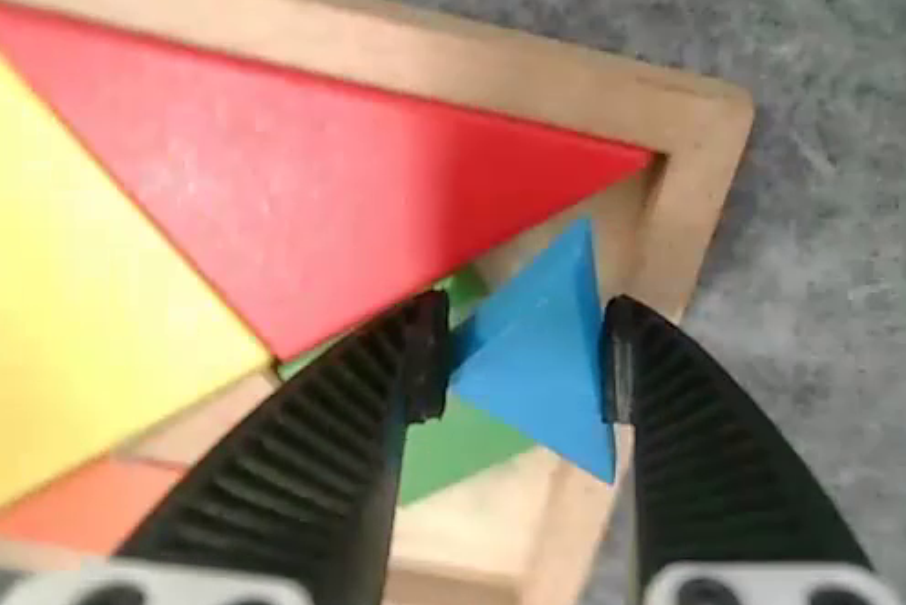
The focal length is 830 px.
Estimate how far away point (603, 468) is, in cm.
12.2
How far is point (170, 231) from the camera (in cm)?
12.8
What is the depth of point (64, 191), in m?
0.125
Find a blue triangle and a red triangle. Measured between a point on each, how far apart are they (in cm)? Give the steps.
Blue triangle: pixel (528, 346), depth ≈ 11.4 cm
Red triangle: pixel (322, 198), depth ≈ 12.5 cm
Offset in the image plane ≈ 3.7 cm
Depth offset = 12.5 − 11.4 = 1.1 cm
Distance = √(offset in the image plane² + depth offset²) = √(3.7² + 1.1²) = 3.9 cm
